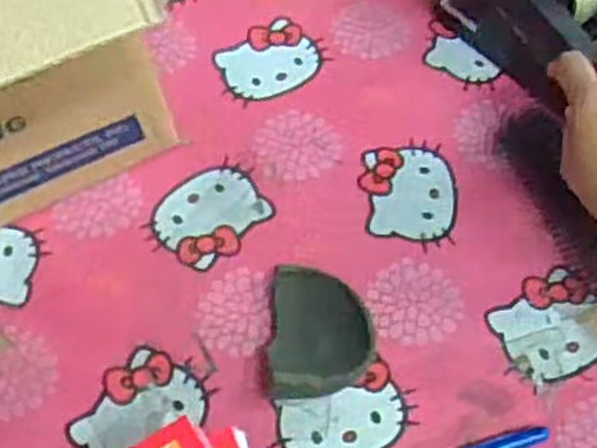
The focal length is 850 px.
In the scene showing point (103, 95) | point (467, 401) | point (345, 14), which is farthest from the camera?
point (345, 14)

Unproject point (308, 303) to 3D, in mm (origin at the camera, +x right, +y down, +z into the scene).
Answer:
(7, 52, 560)

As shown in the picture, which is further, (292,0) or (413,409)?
(292,0)

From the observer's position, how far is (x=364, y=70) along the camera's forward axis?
0.686 meters

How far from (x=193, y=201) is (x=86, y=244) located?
0.259 ft

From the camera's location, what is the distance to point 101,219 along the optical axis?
640 millimetres

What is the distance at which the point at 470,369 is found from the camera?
1.800ft

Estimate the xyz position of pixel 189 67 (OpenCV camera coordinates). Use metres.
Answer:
(-0.086, -0.126, 0.703)

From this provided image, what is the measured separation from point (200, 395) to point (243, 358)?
0.117ft

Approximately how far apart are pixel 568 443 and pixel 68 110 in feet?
1.281

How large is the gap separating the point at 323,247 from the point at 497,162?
0.146m

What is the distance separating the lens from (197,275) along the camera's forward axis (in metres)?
0.608

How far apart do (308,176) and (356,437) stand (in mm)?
202

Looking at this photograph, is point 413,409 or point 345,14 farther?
point 345,14

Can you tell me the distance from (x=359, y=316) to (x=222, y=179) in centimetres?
16.1

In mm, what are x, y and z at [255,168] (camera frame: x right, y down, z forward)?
(-31, -42, 650)

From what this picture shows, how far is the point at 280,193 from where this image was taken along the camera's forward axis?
0.637 meters

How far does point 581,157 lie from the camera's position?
477mm

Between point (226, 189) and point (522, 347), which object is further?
point (226, 189)

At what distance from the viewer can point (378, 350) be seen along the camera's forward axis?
56.1 cm

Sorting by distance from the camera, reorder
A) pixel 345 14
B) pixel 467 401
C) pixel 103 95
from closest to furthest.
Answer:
pixel 467 401, pixel 103 95, pixel 345 14

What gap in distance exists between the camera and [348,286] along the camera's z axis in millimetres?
570

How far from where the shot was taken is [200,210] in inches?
25.06
